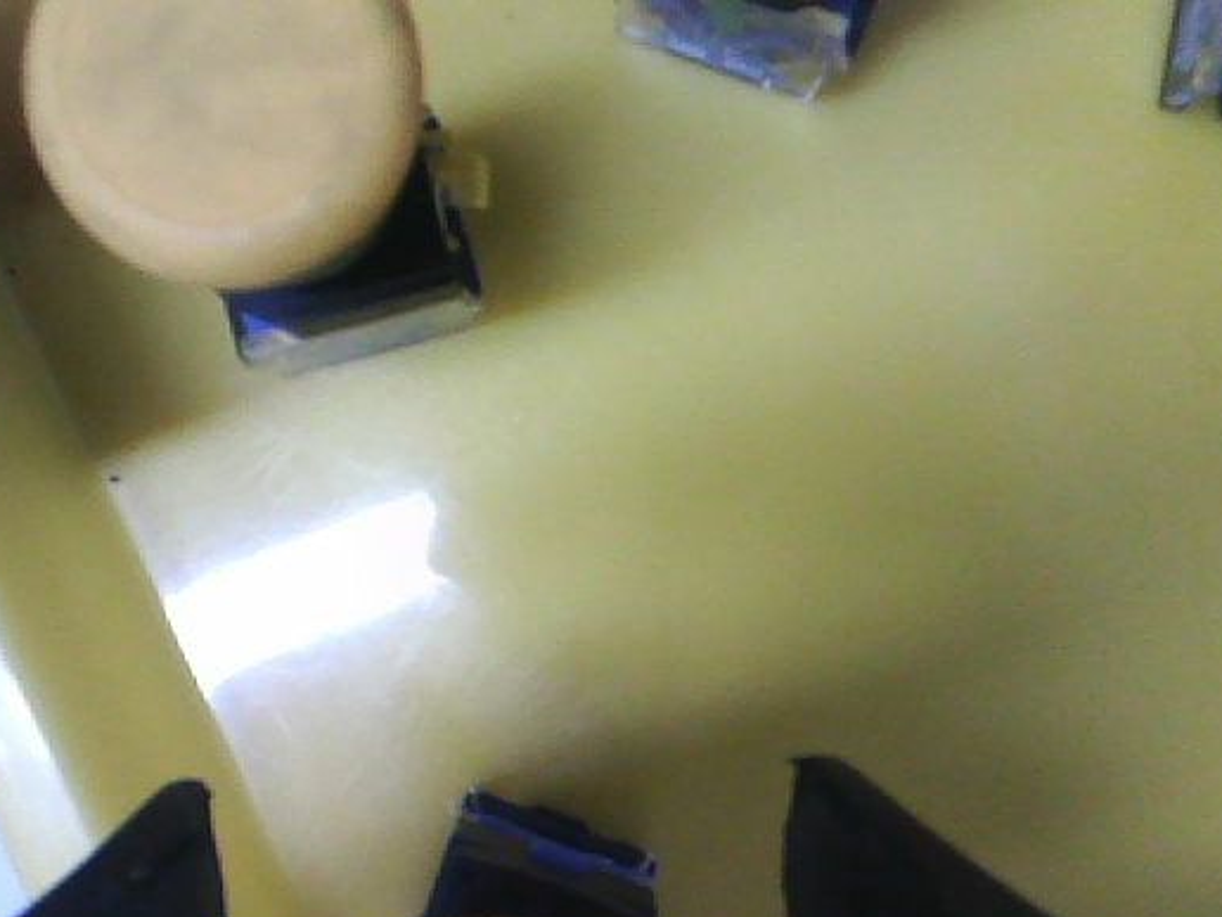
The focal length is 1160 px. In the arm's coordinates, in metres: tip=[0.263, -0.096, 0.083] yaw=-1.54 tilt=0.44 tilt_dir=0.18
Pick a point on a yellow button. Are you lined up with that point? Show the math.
Yellow button: pixel (228, 140)
Where the gripper would land: (551, 775)
Offset right in the image ≈ -0.026 m
Offset up in the image ≈ 0.070 m
Image right, in the arm's axes = (cos(yaw), sin(yaw)) = (cos(-1.54), sin(-1.54)) = (0.031, -1.000)
Image up, in the arm's axes = (-sin(yaw), cos(yaw)) = (1.000, 0.031)
Move = offset right × image right + offset up × image up = -0.026 × (0.031, -1.000) + 0.070 × (1.000, 0.031) = (0.069, 0.028) m
Target = tip + move = (0.263, -0.096) + (0.069, 0.028) = (0.332, -0.068) m
Distance to move = √(0.069² + 0.028²) = 0.074 m
Lined up (within 0.02 m)? 0.074 ≥ 0.02, so no
